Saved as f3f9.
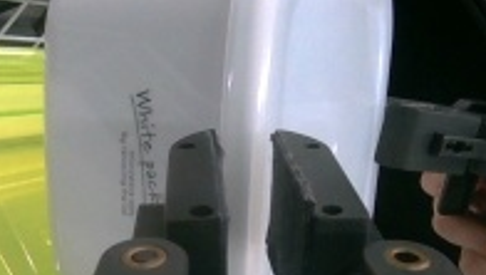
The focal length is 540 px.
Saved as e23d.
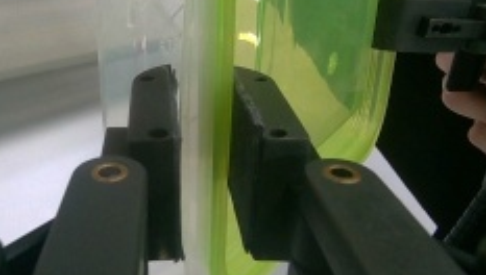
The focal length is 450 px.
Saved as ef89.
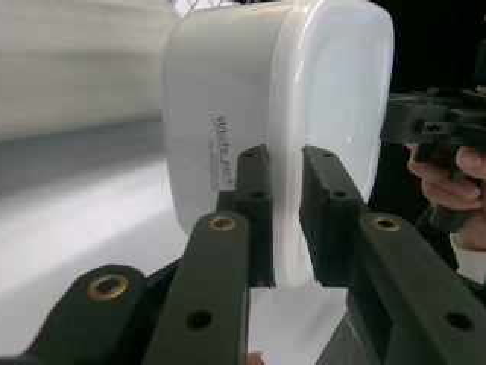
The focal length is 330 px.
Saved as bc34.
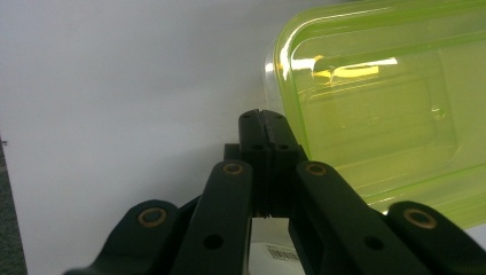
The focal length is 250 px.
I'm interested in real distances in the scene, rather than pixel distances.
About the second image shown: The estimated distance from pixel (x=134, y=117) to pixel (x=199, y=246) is 3.9 cm.
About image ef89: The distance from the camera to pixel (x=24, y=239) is 22.6 cm.
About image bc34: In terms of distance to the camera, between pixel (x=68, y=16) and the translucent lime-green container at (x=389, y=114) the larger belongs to the translucent lime-green container at (x=389, y=114).
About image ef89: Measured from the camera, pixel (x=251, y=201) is 8.2 cm away.
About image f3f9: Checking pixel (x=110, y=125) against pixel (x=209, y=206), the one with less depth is pixel (x=209, y=206).
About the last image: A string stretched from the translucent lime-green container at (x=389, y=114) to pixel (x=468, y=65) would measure 7.4 cm.
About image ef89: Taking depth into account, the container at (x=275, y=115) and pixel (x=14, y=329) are 20.2 cm apart.
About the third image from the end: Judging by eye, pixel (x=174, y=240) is 8.5 cm from the camera.
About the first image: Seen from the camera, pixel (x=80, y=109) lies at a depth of 16.8 cm.
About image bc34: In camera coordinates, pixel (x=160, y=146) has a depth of 14.0 cm.
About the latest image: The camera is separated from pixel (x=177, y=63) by 14.3 cm.
